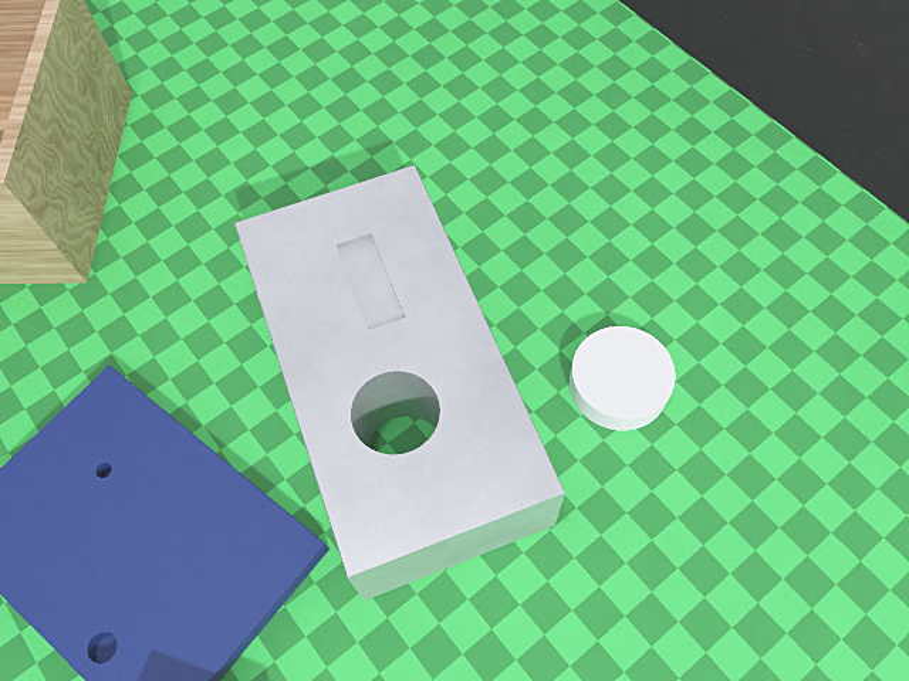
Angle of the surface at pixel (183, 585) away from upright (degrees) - 90°
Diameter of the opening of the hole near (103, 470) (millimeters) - 7 millimeters
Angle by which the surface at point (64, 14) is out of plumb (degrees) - 1°
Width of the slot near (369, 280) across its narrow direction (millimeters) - 17 millimeters
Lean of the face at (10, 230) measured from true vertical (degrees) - 0°
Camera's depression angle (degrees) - 63°
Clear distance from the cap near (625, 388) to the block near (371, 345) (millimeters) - 34 millimeters
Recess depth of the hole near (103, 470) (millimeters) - 10 millimeters
